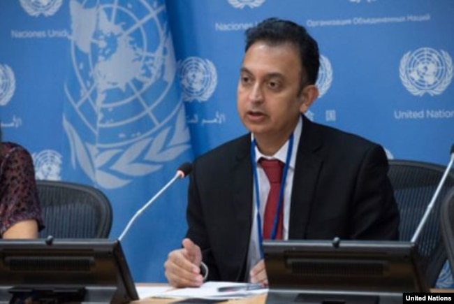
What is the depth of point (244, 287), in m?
5.16
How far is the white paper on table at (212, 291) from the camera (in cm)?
503.9
